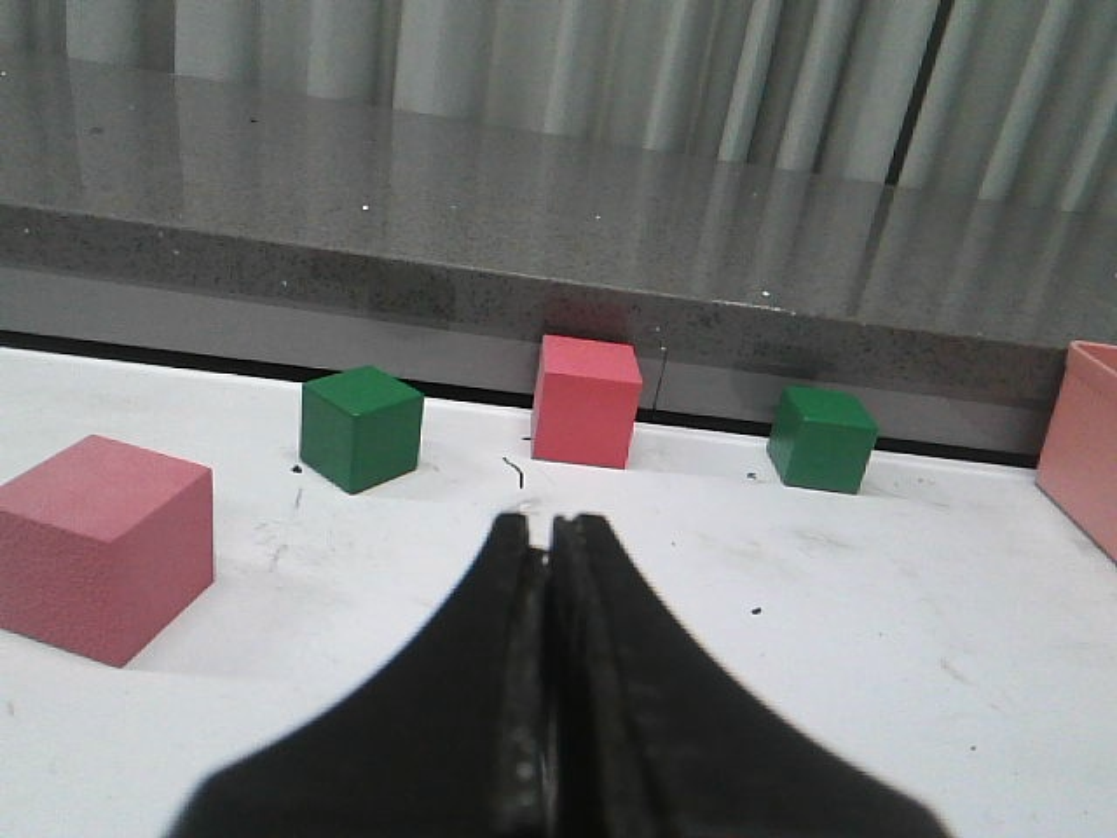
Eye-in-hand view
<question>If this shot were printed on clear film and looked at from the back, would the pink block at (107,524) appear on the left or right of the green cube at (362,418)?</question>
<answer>right</answer>
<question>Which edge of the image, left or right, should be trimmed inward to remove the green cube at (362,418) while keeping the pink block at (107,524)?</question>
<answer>right</answer>
